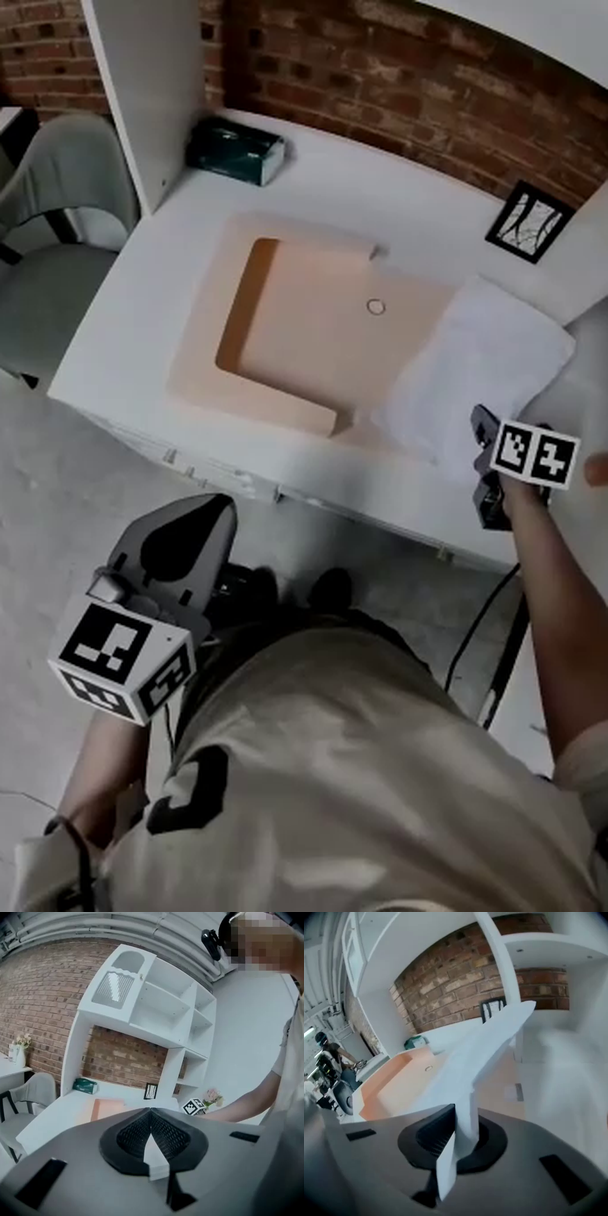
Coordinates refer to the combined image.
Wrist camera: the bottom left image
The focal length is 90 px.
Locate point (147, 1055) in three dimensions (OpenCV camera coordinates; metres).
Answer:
(-0.043, -0.082, 0.849)

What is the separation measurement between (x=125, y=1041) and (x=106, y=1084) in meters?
0.40

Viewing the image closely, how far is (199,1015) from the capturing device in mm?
647

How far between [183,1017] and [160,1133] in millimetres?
794

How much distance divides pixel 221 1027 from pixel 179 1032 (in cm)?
77.1

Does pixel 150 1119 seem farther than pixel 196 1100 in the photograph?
No

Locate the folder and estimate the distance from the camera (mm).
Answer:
[108,1108], 473 mm

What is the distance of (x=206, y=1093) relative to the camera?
0.48m

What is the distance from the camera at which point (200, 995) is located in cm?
71.6

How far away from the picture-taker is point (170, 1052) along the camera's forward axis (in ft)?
2.57

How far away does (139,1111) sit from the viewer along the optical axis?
96mm

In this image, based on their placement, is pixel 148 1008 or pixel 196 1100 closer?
pixel 196 1100

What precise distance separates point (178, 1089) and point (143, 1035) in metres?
0.67

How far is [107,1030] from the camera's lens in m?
0.70

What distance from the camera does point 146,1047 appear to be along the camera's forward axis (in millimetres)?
836

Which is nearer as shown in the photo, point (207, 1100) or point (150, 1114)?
point (150, 1114)

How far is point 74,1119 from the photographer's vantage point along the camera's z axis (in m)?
0.29

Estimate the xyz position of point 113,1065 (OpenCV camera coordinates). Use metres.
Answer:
(-0.344, 0.008, 0.753)
